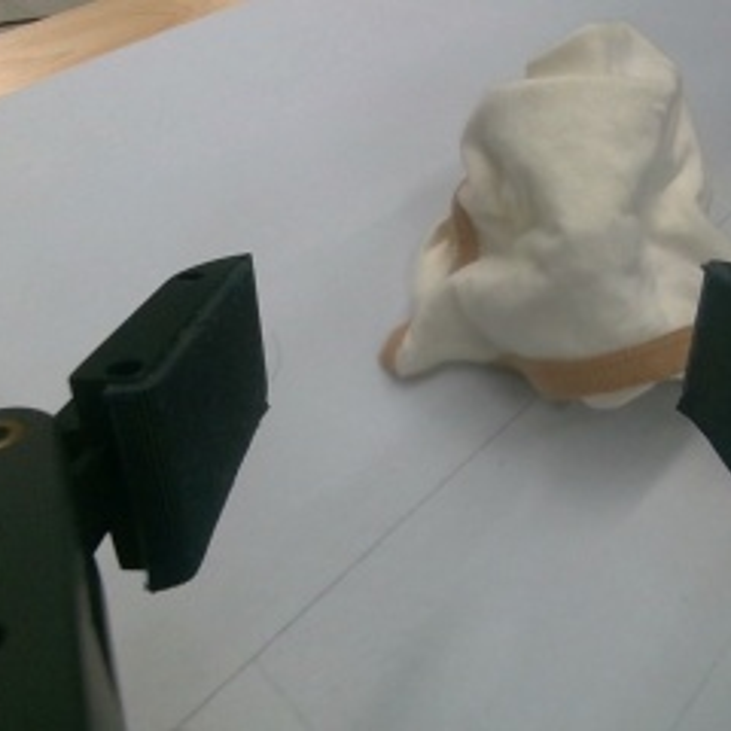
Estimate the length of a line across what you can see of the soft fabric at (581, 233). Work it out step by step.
Actual span ≈ 10.8 cm
Edges: (529, 378), (651, 46)
Span in the image = √((651 − 529)² + (378 − 46)²) = 354 px
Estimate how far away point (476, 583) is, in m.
0.194
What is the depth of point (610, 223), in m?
0.181
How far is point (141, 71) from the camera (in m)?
0.339
